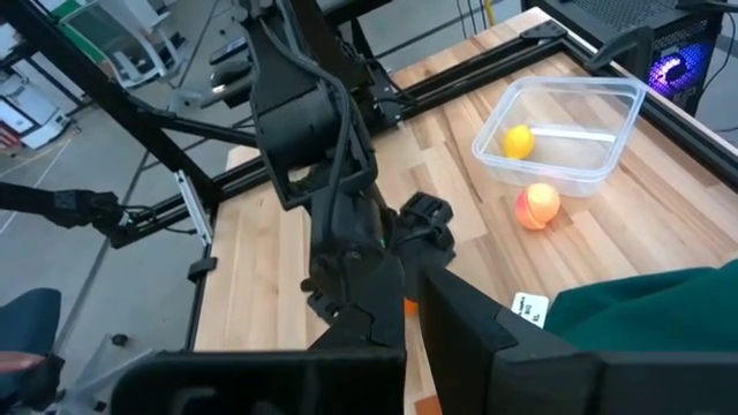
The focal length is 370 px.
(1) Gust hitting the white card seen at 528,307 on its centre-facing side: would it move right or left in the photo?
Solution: right
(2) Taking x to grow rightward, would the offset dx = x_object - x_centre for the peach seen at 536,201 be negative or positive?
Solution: positive
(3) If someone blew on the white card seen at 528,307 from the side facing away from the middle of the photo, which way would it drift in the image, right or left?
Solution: left
